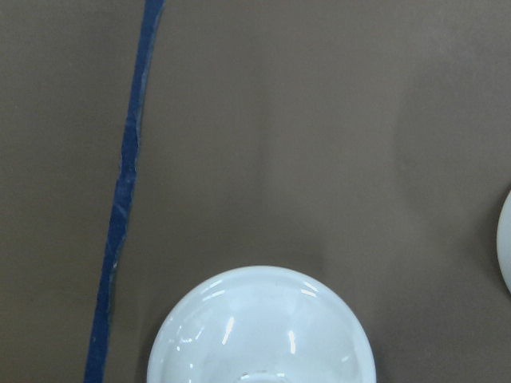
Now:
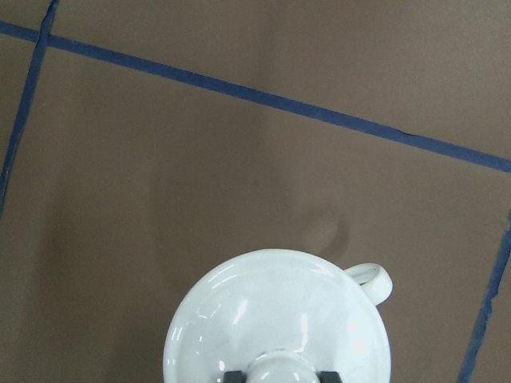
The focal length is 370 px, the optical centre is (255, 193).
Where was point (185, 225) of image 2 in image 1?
[440, 128]
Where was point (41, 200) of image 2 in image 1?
[205, 119]
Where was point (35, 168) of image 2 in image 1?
[189, 69]
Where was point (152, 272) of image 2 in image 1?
[397, 208]
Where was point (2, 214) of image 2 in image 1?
[141, 149]
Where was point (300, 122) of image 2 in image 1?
out of view
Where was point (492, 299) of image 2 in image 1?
out of view
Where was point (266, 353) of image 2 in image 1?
moved
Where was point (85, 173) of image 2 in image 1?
[272, 67]
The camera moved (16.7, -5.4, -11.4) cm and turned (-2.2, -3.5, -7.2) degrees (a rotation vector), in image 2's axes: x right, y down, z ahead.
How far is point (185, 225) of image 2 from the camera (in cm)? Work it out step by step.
In image 1: (440, 128)
Lens distortion: small
Without the rotation = (440, 128) rotated by (2.2, 3.5, 7.2) degrees = (478, 137)
Shift in x = 478 - 185 = 293 px
Pixels from centre = 478 - 255 = 223 px
Depth = (focal length × move right - pixels from centre × move ahead) / shift = (370 × 16.7 - 223 × (-11.4)) / 293 = (6179 - (-2542.2)) / 293 = 8721.2 / 293 = 29.8 cm
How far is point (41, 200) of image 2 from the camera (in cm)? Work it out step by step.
In image 1: (205, 119)
Lens distortion: small
Without the rotation = (205, 119) rotated by (2.2, 3.5, 7.2) degrees = (238, 100)
Shift in x = 238 - 41 = 197 px
Pixels from centre = 238 - 255 = -17 px
Depth = (focal length × move right - pixels from centre × move ahead) / shift = (370 × 16.7 - (-17) × (-11.4)) / 197 = (6179 - 193.8) / 197 = 5985.2 / 197 = 30.4 cm
